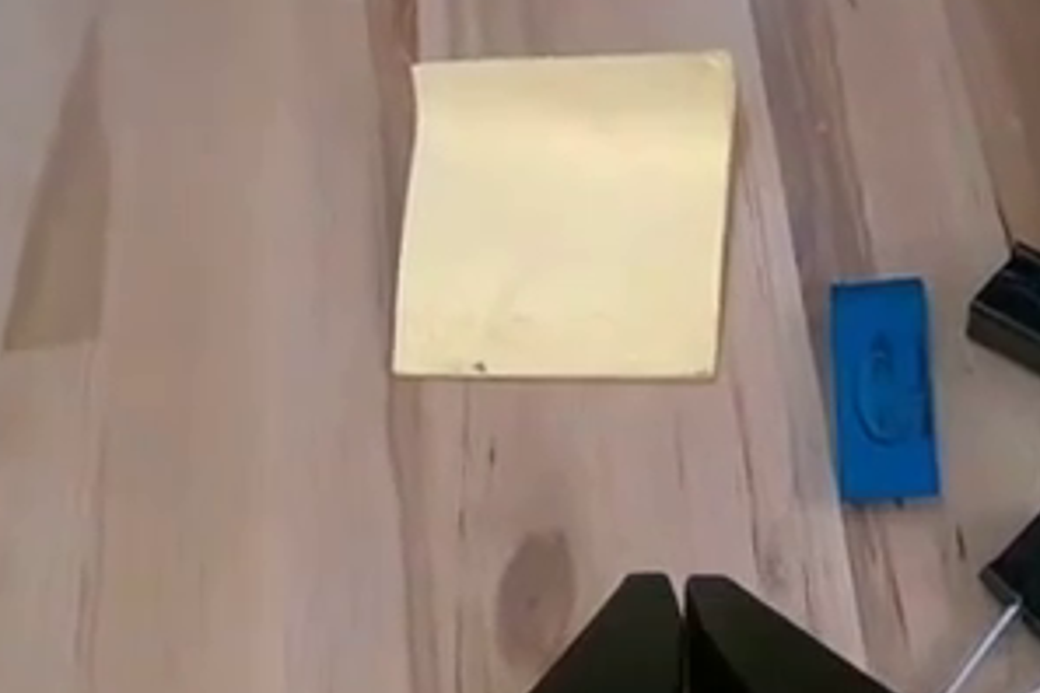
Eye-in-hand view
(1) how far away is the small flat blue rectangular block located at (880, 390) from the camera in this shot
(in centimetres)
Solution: 23.0 cm
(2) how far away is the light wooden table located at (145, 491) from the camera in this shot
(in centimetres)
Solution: 27.8 cm
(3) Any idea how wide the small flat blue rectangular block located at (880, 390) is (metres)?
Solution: 0.020 m
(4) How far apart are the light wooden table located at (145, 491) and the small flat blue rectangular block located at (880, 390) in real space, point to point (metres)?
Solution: 0.176 m
